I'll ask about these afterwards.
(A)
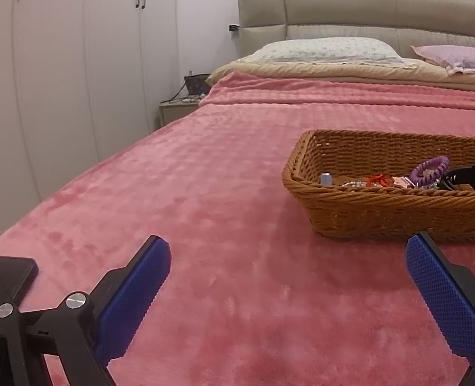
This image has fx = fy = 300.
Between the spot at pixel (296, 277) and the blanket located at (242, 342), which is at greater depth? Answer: The spot at pixel (296, 277).
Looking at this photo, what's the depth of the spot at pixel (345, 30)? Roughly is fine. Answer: 1.41 metres.
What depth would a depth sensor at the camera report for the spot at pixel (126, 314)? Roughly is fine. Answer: 0.08 metres.
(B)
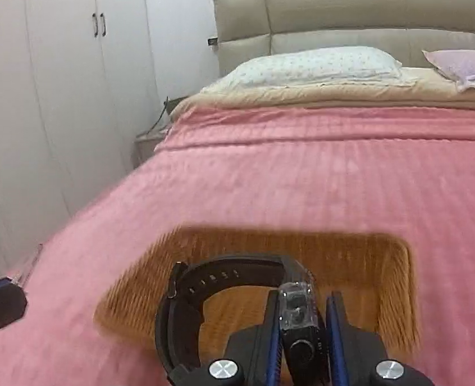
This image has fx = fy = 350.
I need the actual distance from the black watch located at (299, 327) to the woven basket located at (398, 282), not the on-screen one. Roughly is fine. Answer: 0.24 metres.
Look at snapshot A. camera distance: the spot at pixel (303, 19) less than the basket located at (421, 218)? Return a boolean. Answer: False
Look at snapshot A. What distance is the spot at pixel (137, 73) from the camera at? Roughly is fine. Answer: 1.52 metres.
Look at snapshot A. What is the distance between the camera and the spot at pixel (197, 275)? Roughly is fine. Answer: 0.24 metres.
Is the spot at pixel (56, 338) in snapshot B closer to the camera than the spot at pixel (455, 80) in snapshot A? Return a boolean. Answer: True
